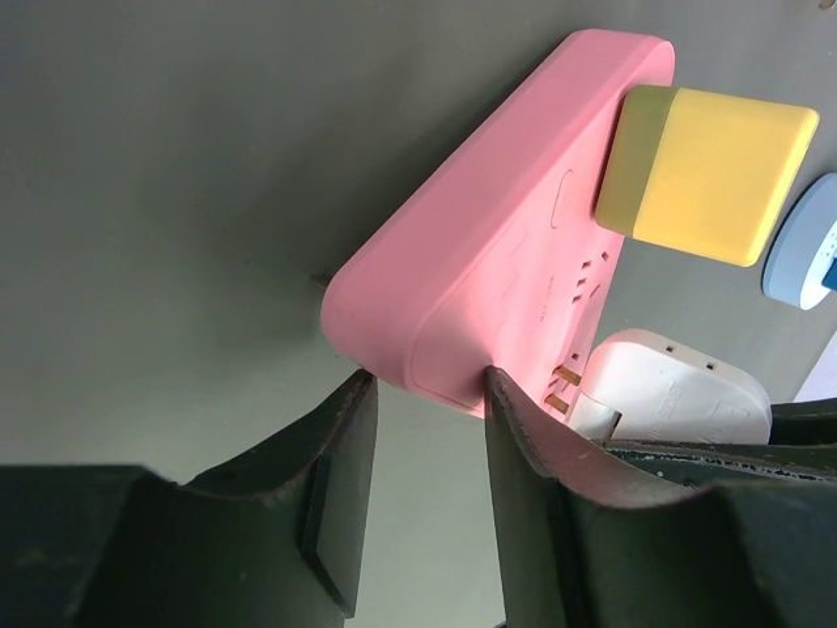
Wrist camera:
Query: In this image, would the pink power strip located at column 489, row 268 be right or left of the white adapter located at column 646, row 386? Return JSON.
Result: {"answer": "left"}
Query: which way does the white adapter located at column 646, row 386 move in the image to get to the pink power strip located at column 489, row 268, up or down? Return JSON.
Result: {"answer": "up"}
